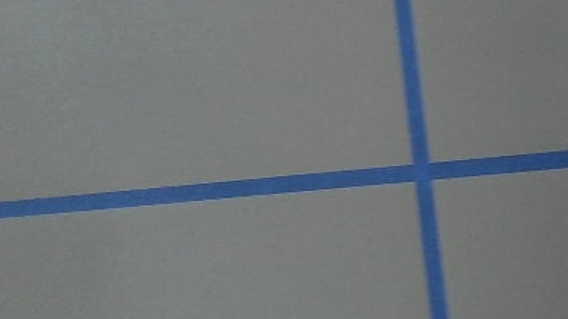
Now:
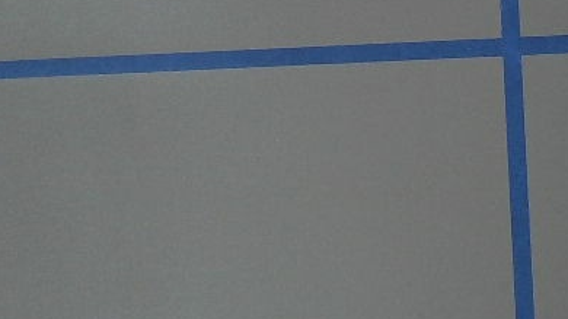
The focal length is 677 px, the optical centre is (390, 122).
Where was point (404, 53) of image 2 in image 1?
[323, 182]
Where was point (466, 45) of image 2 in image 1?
[380, 173]
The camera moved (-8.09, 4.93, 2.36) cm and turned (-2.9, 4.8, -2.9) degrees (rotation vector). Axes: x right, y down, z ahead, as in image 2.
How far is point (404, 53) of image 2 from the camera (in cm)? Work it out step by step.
In image 1: (323, 182)
Lens distortion: small
Corrected for the turn = (323, 182) rotated by (2.9, -4.8, 2.9) degrees = (263, 143)
Parallax in x = 263 − 404 = -141 px
Pixels from centre = 263 − 390 = -127 px
Depth = (focal length × move right − pixels from centre × move ahead) / parallax = (677 × (-8.09) − (-127) × 2.36) / (-141) = (-5476.93 − (-299.72)) / (-141) = -5177.21 / (-141) = 36.7 cm
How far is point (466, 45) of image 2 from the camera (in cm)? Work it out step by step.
In image 1: (380, 173)
Lens distortion: small
Corrected for the turn = (380, 173) rotated by (2.9, -4.8, 2.9) degrees = (321, 137)
Parallax in x = 321 − 466 = -145 px
Pixels from centre = 321 − 390 = -69 px
Depth = (focal length × move right − pixels from centre × move ahead) / parallax = (677 × (-8.09) − (-69) × 2.36) / (-145) = (-5476.93 − (-162.84)) / (-145) = -5314.09 / (-145) = 36.6 cm
